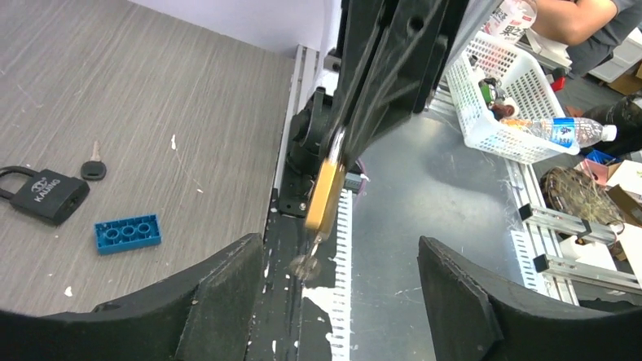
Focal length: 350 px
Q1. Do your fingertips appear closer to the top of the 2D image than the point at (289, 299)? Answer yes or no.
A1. Yes

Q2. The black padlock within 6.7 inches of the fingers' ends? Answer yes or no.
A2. No

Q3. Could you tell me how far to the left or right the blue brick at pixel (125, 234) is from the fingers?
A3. 10.1 inches to the left

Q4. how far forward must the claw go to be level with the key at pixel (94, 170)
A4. 9.0 inches

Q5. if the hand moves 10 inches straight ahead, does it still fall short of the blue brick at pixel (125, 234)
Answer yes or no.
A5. No

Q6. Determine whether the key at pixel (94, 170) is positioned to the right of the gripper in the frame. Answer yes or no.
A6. No

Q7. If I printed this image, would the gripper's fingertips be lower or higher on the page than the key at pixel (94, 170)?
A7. Lower

